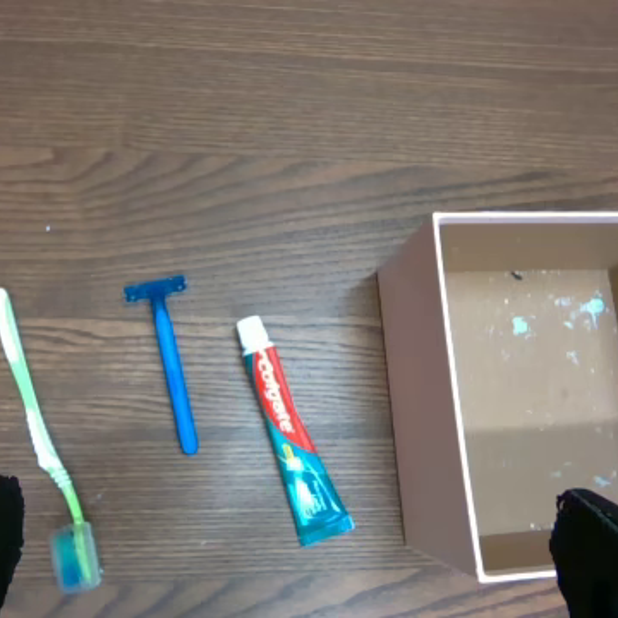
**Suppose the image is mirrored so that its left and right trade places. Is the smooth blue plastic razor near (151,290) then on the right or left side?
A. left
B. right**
B

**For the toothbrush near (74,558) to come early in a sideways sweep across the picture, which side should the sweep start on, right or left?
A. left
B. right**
A

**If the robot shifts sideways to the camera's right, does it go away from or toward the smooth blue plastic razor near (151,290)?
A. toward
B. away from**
B

